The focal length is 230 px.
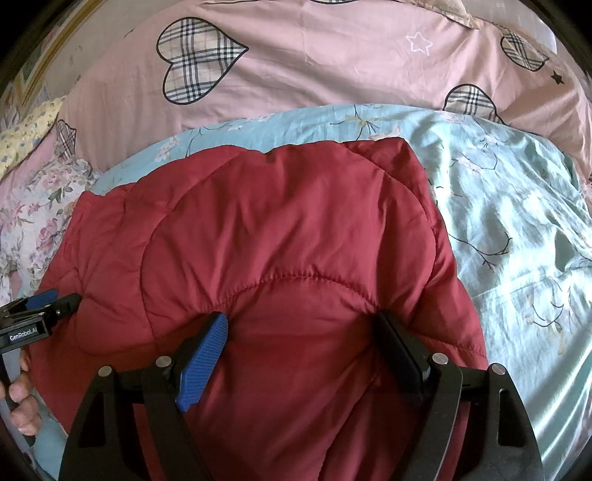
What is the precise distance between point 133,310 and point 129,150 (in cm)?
56.1

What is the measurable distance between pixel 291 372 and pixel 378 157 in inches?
6.06

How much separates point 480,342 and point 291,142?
36.2cm

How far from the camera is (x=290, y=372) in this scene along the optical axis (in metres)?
0.089

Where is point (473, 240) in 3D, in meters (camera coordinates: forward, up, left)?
(0.183, 0.013, -0.177)

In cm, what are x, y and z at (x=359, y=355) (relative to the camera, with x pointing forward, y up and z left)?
(9.4, -4.7, -2.7)

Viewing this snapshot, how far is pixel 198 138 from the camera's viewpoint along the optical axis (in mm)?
386

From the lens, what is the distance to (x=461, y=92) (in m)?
0.297

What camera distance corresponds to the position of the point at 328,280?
0.108m

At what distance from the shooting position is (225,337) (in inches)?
3.98

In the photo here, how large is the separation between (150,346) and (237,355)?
53mm

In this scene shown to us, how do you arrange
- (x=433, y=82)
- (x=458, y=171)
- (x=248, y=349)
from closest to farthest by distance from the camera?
(x=248, y=349)
(x=458, y=171)
(x=433, y=82)

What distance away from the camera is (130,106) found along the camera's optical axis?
1.081 ft

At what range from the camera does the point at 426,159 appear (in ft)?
0.890

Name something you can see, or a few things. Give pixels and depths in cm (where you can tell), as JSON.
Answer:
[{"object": "pink duvet", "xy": [333, 66], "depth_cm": 30.6}, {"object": "blue sheet", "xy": [518, 221]}]

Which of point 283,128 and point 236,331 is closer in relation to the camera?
point 236,331

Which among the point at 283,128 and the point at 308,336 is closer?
the point at 308,336

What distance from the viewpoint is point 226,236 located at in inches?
4.92
